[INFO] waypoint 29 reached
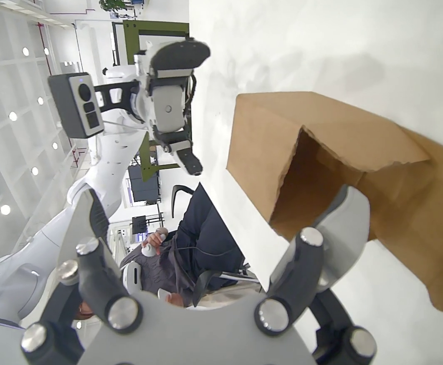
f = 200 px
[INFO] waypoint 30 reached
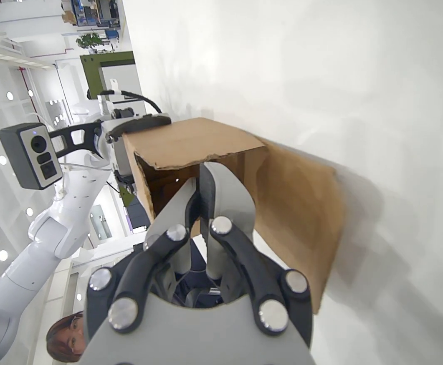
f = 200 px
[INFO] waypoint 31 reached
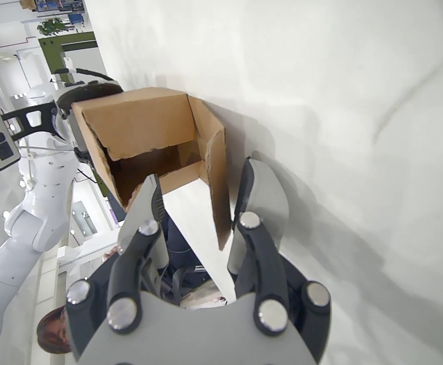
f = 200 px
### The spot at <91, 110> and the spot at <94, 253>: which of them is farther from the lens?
The spot at <94, 253>.

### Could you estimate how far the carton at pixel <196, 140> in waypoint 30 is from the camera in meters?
Estimated at 0.13 meters.

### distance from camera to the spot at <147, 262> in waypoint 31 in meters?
Roughly 0.07 meters from the viewpoint.

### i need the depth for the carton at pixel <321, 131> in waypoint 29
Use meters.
I'd say 0.11 meters.

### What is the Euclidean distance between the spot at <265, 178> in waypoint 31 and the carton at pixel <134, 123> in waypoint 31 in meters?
It comes to 0.10 meters.

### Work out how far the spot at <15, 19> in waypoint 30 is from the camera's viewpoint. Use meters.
That's 3.17 meters.

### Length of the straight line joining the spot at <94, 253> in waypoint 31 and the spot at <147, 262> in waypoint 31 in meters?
My estimate is 6.13 meters.

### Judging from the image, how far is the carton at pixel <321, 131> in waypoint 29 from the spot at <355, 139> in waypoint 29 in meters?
0.02 meters or so.

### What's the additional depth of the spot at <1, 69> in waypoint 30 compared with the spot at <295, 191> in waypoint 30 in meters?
Around 4.11 meters deeper.

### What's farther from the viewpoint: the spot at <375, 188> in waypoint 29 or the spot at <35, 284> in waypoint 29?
The spot at <35, 284> in waypoint 29 is further.

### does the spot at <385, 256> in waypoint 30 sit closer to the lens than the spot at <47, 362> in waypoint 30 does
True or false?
true

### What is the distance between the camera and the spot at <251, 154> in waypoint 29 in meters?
Roughly 0.16 meters from the viewpoint.

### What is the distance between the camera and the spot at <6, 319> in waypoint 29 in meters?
It's roughly 0.33 meters from the lens.

